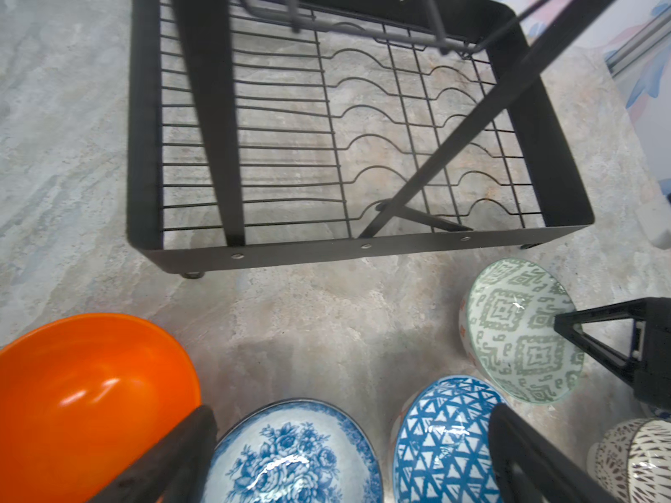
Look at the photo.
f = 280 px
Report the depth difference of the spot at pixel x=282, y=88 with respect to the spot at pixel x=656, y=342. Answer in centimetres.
13.2 centimeters

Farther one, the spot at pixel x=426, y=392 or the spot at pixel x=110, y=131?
the spot at pixel x=110, y=131

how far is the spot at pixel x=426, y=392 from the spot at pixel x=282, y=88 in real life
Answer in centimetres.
31.2 centimeters

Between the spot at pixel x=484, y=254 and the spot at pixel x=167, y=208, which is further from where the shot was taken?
the spot at pixel x=484, y=254

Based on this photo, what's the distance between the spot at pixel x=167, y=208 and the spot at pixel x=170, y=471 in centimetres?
20.1 centimeters

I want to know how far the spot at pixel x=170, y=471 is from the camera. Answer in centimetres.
7.1 centimeters

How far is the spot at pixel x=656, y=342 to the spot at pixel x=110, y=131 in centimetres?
45.6 centimeters

